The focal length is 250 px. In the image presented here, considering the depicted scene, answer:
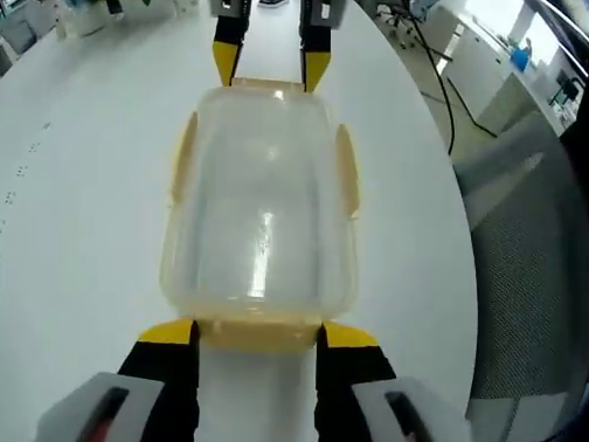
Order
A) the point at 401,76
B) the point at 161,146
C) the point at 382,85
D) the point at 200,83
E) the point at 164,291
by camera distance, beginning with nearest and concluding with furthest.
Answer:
the point at 164,291 → the point at 161,146 → the point at 200,83 → the point at 382,85 → the point at 401,76

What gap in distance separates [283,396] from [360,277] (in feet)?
0.396

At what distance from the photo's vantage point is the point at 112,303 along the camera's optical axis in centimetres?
16.0

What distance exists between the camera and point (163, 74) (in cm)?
27.7

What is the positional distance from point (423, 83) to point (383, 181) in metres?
2.693

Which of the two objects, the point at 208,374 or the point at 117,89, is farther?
the point at 117,89

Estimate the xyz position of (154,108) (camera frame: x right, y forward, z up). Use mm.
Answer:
(-170, 248, 140)

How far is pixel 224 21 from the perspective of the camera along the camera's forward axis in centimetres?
13.2

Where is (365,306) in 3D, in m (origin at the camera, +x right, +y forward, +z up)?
(0.063, 0.202, -0.075)

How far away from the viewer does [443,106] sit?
6.579 ft

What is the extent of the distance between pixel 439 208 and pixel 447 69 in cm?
363.9

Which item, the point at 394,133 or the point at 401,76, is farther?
the point at 401,76

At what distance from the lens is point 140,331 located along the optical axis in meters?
0.158

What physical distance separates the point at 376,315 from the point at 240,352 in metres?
0.120

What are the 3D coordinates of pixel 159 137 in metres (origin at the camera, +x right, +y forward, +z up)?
(-0.147, 0.232, 0.092)

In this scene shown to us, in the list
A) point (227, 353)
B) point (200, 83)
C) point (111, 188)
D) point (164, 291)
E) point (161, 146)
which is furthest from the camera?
point (200, 83)

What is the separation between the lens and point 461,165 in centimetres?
29.4

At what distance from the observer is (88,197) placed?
0.189 meters

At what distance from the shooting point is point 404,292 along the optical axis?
0.700ft

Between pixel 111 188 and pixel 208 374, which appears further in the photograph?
pixel 111 188

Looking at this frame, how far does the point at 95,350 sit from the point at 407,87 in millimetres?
558

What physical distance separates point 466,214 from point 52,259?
19.96 inches

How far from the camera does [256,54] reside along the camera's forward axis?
1.062 ft
